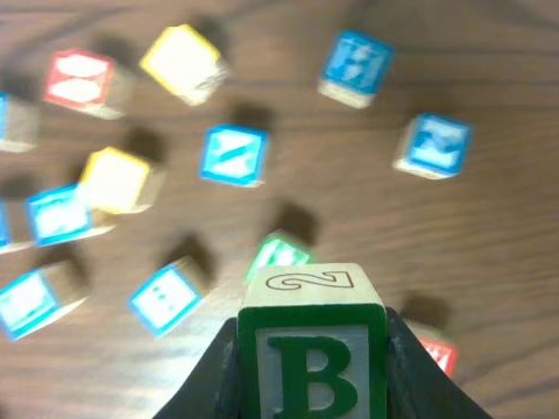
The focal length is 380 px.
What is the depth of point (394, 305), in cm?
24.6
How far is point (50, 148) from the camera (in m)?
0.25
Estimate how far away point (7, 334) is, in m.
0.26
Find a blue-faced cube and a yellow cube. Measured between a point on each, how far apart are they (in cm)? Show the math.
Blue-faced cube: pixel (234, 153), depth ≈ 21.7 cm
Yellow cube: pixel (122, 179), depth ≈ 22.1 cm
Offset across the image ≈ 6.8 cm
Depth offset = 22.1 - 21.7 = 0.4 cm
Distance = sqrt(offset across the image^2 + depth offset^2) = sqrt(6.8^2 + 0.4^2) = 6.8 cm
